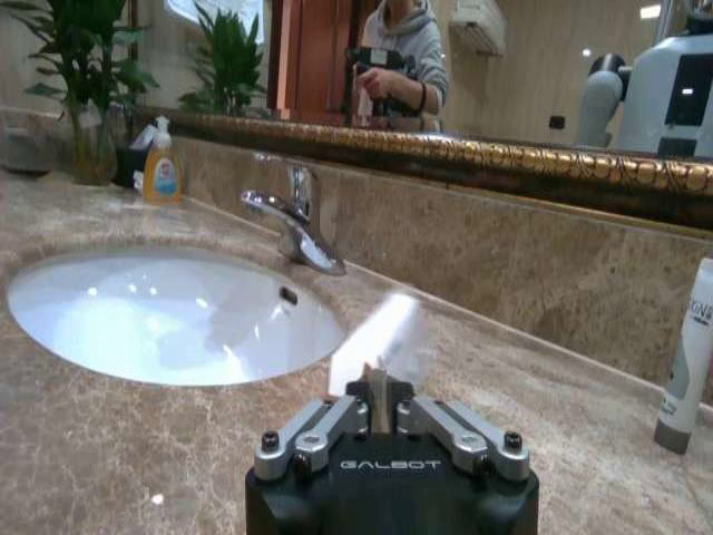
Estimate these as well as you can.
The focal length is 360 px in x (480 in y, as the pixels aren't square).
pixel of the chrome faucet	(292, 227)
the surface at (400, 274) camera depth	58.6 cm
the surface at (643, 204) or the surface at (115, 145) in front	the surface at (643, 204)
